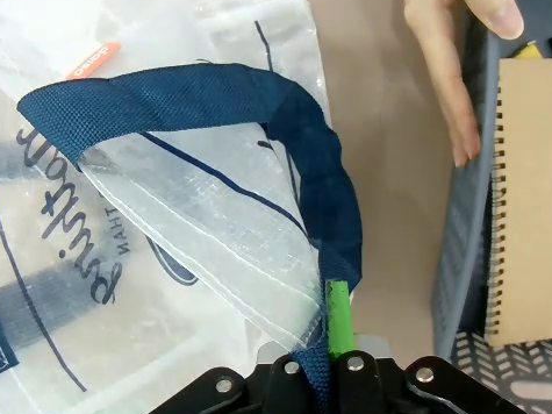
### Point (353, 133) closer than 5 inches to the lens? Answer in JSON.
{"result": false}

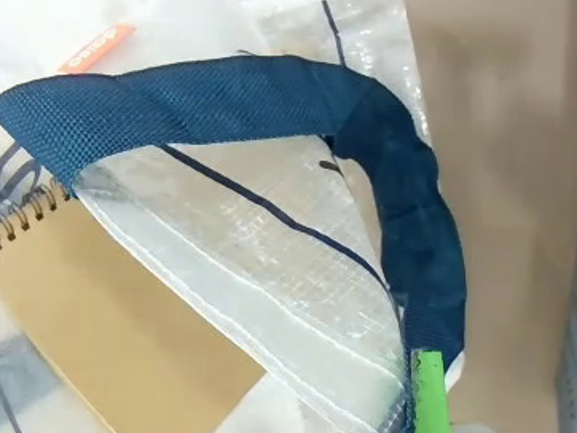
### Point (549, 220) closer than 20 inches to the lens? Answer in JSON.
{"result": true}

